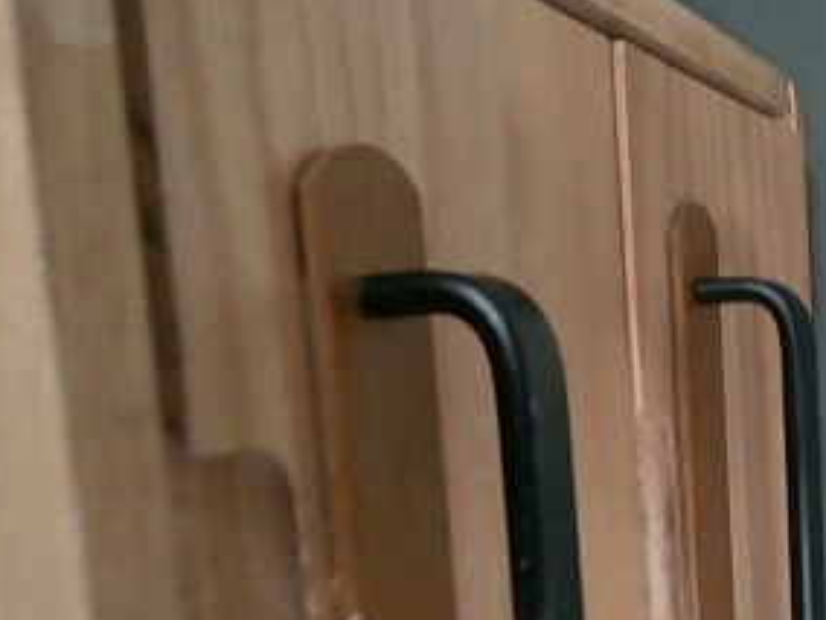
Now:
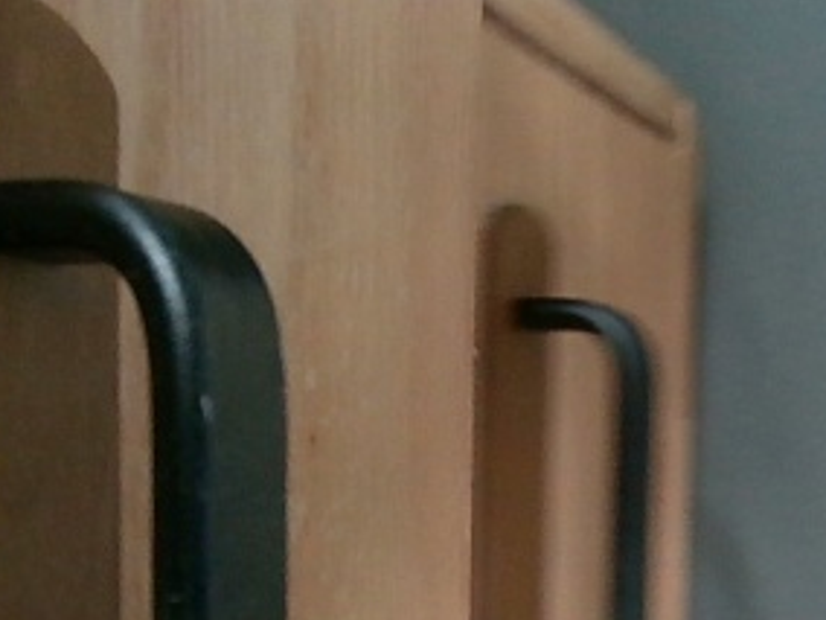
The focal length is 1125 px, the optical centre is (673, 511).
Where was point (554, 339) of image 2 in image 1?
[723, 310]
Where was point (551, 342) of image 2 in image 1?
[721, 312]
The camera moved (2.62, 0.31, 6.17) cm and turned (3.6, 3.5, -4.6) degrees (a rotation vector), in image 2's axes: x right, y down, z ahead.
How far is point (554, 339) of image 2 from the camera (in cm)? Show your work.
Same point in image 1: (723, 310)
Lens distortion: small
Without the rotation = (723, 310) rotated by (-3.6, -3.5, 4.6) degrees = (667, 384)
Parallax in x = 667 − 554 = 113 px
Pixels from centre = 667 − 673 = -6 px
Depth = (focal length × move right − pixels from centre × move ahead) / parallax = (1125 × 2.62 − (-6) × 6.17) / 113 = (2947.5 − (-37.02)) / 113 = 2984.52 / 113 = 26.4 cm
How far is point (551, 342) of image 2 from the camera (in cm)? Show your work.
Same point in image 1: (721, 312)
Lens distortion: small
Without the rotation = (721, 312) rotated by (-3.6, -3.5, 4.6) degrees = (665, 386)
Parallax in x = 665 − 551 = 114 px
Pixels from centre = 665 − 673 = -8 px
Depth = (focal length × move right − pixels from centre × move ahead) / parallax = (1125 × 2.62 − (-8) × 6.17) / 114 = (2947.5 − (-49.36)) / 114 = 2996.86 / 114 = 26.3 cm
